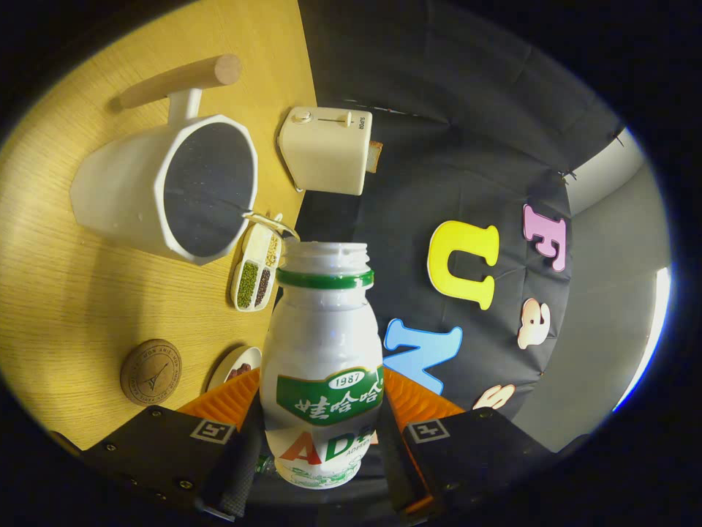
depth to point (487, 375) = 0.68 m
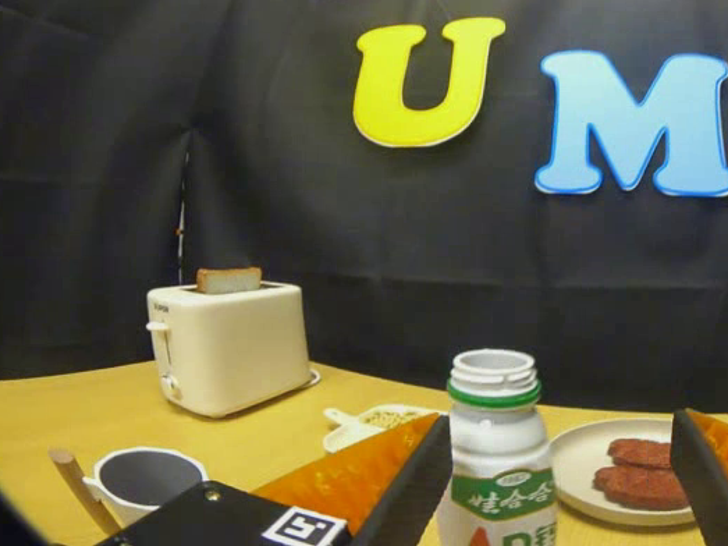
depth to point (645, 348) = 0.59 m
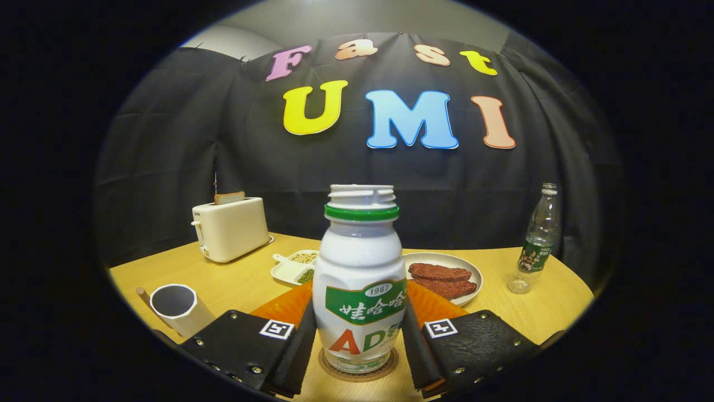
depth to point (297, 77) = 0.59 m
